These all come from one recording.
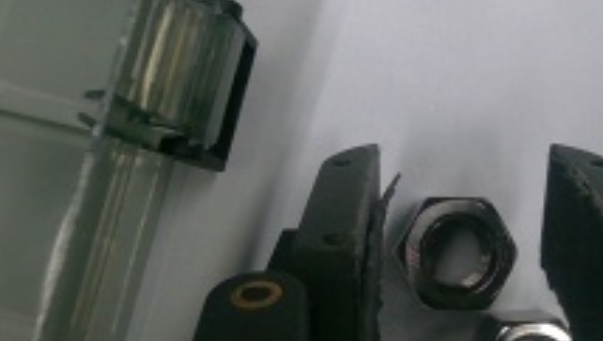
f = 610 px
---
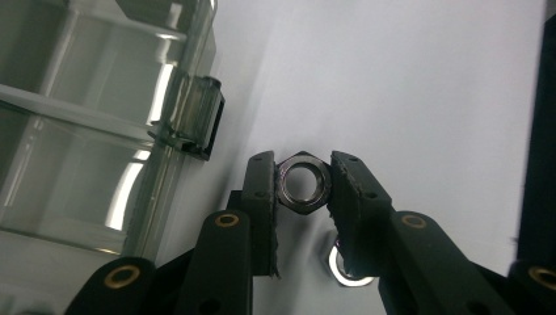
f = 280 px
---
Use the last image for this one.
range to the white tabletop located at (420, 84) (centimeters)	13.3
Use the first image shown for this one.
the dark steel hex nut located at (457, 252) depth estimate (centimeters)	11.8
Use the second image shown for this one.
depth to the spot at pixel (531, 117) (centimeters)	13.7
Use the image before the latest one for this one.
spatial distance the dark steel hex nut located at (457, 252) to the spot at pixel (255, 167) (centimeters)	4.3
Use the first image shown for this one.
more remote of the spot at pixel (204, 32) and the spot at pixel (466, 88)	spot at pixel (466, 88)
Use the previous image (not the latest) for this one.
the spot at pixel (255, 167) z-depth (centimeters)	12.4
